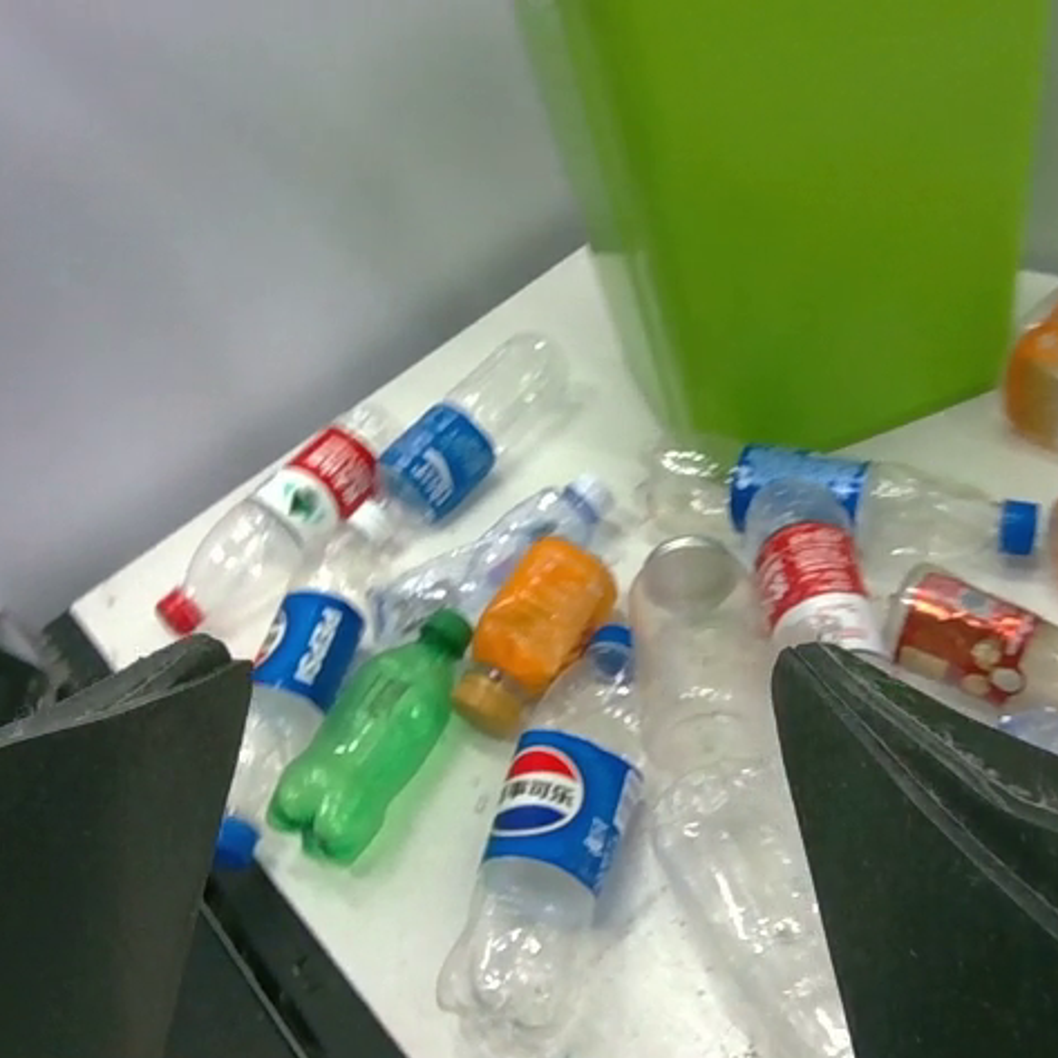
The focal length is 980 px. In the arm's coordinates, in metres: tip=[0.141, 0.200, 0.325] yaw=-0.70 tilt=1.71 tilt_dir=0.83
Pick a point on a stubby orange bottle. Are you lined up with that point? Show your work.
Stubby orange bottle: at (555, 602)
Going straight down, the gripper lands: below the picture
Offset right in the picture ≈ -0.063 m
Offset up in the picture ≈ 0.294 m
Picture right, in the arm's axes = (cos(yaw), sin(yaw)) = (cos(-0.70), sin(-0.70)) = (0.765, -0.644)
Picture up, in the arm's axes = (-sin(yaw), cos(yaw)) = (0.644, 0.765)
Move = offset right · picture right + offset up · picture up = -0.063 · (0.765, -0.644) + 0.294 · (0.644, 0.765) = (0.141, 0.265) m
Goal = tip + move = (0.141, 0.200) + (0.141, 0.265) = (0.282, 0.465) m
Distance to move = √(0.141² + 0.265²) = 0.300 m
Lined up (within 0.02 m)? 0.300 ≥ 0.02, so no
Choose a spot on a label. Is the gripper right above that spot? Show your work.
Label: at (569, 795)
Going straight down, the gripper lands: below the picture
Offset right in the picture ≈ -0.060 m
Offset up in the picture ≈ 0.164 m
Picture right, in the arm's axes = (cos(yaw), sin(yaw)) = (cos(-0.70), sin(-0.70)) = (0.765, -0.644)
Picture up, in the arm's axes = (-sin(yaw), cos(yaw)) = (0.644, 0.765)
Move = offset right · picture right + offset up · picture up = -0.060 · (0.765, -0.644) + 0.164 · (0.644, 0.765) = (0.060, 0.164) m
Goal = tip + move = (0.141, 0.200) + (0.060, 0.164) = (0.201, 0.364) m
Distance to move = √(0.060² + 0.164²) = 0.175 m
Lined up (within 0.02 m)? 0.175 ≥ 0.02, so no
